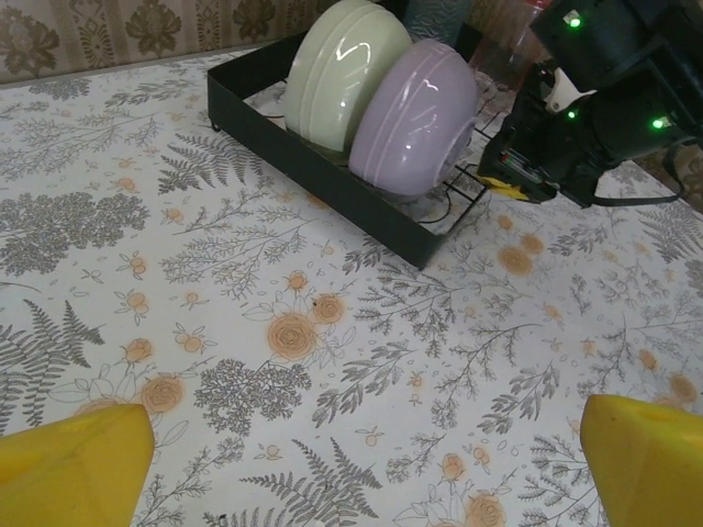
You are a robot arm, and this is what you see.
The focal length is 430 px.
The scene depth at the spot at (x=275, y=136) is 409 mm.
From the lens, the spot at (x=62, y=377) is about 298 mm away.
In this image, the depth of the spot at (x=499, y=226) is roughly 494 mm.
The scene depth at the spot at (x=44, y=105) is 441 mm.
The estimated depth of the spot at (x=110, y=367) from the camera is 309 mm.
The distance between the camera and the spot at (x=668, y=233) comes out to 565 mm.
The spot at (x=539, y=146) is at a depth of 349 mm.
